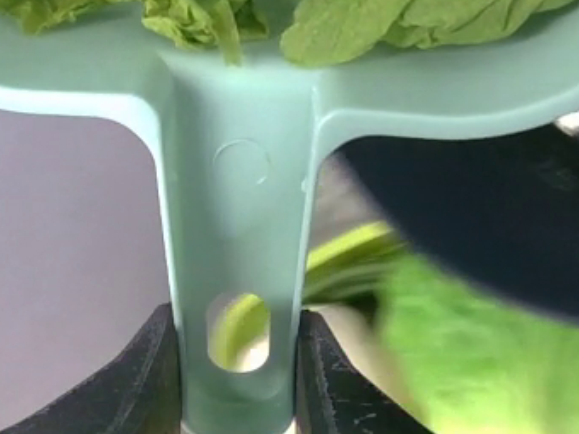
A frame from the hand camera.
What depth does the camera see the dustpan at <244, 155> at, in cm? 11.2 centimeters
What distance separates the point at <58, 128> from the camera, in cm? 42.8 centimeters
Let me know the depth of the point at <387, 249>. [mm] 362 millimeters
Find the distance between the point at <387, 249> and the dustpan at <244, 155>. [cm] 25.8 centimeters
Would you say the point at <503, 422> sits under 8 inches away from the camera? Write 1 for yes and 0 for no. 0
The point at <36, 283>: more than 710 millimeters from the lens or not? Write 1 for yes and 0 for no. 0
